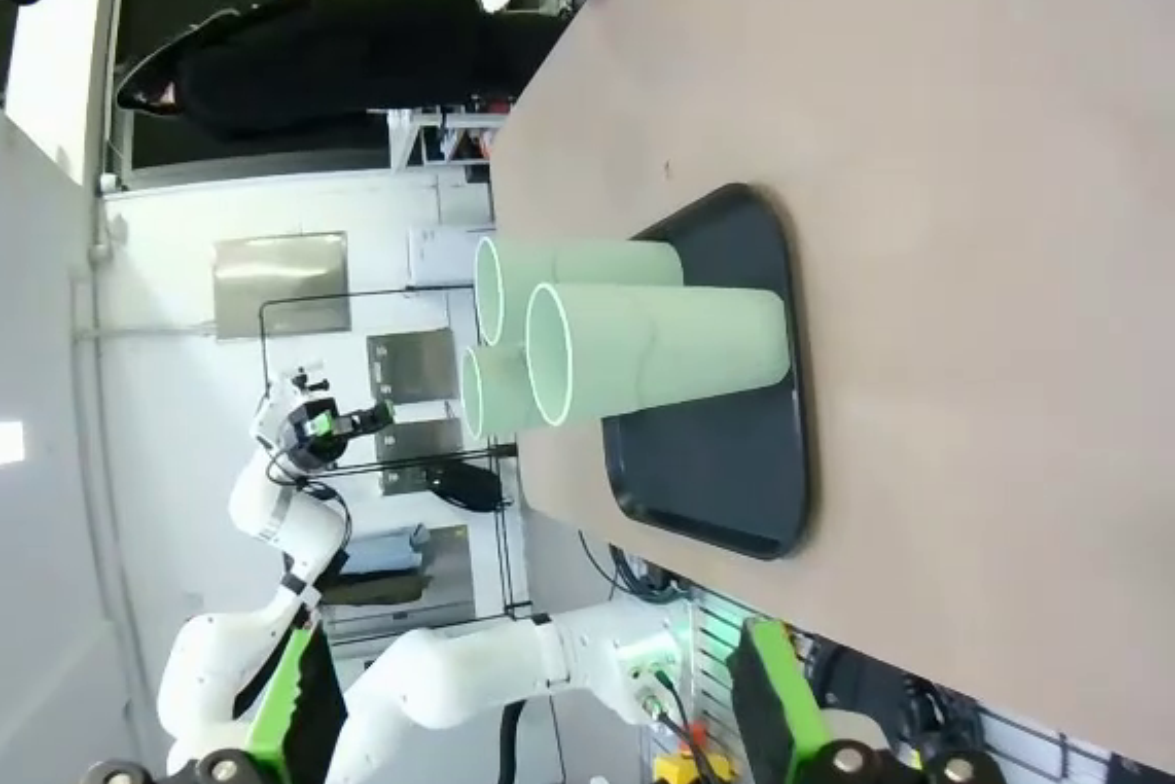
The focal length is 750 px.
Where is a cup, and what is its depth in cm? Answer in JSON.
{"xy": [610, 348], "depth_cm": 41.6}
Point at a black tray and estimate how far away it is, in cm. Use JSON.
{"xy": [710, 468], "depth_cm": 59.0}
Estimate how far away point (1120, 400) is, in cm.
23.6
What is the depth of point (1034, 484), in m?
0.29
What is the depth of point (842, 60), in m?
0.37
